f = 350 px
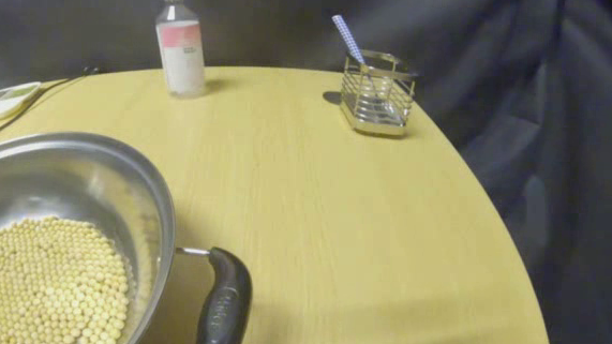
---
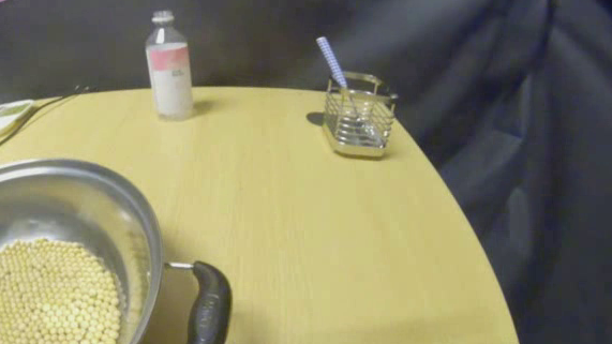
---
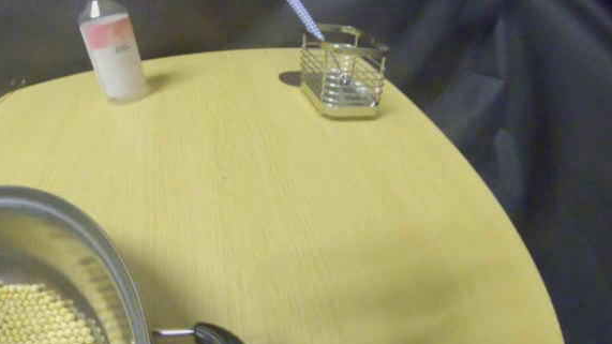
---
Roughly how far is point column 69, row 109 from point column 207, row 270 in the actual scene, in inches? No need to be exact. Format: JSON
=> {"answer_in": 14}
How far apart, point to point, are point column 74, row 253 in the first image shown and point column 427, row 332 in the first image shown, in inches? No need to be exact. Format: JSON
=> {"answer_in": 11}
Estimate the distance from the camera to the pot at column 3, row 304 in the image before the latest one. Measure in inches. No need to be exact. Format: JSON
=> {"answer_in": 7}
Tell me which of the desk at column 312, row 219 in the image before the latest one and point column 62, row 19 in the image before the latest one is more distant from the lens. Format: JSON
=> {"answer": "point column 62, row 19 in the image before the latest one"}
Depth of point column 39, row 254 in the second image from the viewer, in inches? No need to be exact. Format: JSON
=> {"answer_in": 9}
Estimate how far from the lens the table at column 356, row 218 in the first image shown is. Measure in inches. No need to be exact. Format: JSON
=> {"answer_in": 12}
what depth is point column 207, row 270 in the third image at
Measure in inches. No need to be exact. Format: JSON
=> {"answer_in": 9}
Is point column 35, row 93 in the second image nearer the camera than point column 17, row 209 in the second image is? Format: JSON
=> {"answer": false}
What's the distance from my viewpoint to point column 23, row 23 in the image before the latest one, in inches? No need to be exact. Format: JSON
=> {"answer_in": 19}
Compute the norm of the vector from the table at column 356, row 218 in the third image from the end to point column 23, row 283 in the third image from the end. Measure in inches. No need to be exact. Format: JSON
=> {"answer_in": 11}
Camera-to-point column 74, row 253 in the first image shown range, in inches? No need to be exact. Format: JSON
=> {"answer_in": 8}
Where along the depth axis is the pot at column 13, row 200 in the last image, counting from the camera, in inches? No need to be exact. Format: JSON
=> {"answer_in": 6}
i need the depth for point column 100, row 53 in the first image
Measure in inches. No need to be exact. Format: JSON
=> {"answer_in": 23}
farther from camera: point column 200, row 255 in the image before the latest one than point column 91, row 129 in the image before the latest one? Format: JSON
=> {"answer": false}
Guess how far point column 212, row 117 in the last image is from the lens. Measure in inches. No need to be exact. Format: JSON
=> {"answer_in": 15}
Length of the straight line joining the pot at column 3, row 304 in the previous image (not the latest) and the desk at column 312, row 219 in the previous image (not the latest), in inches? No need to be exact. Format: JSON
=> {"answer_in": 12}
